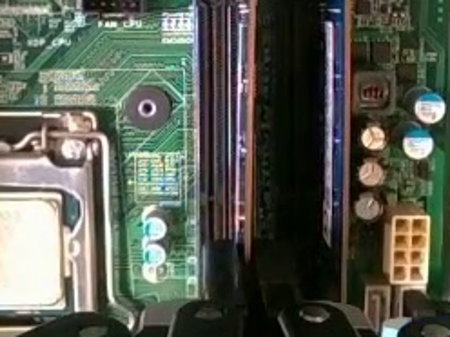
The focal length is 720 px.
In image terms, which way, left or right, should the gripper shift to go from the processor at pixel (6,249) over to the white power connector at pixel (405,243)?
Right.
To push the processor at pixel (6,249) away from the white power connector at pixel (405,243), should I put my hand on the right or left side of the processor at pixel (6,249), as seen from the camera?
Right.
